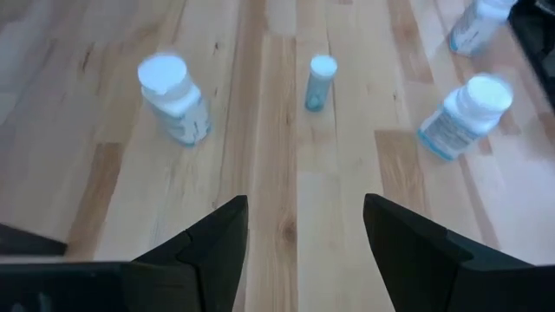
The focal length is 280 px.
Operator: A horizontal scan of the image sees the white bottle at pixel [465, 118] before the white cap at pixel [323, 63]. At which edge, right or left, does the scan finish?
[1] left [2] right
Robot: 1
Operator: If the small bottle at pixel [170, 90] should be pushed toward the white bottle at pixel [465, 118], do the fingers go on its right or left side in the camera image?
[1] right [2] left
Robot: 2
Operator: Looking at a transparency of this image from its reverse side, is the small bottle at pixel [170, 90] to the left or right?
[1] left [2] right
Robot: 2
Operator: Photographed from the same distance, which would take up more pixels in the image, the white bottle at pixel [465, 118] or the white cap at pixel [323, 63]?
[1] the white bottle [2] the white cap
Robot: 1
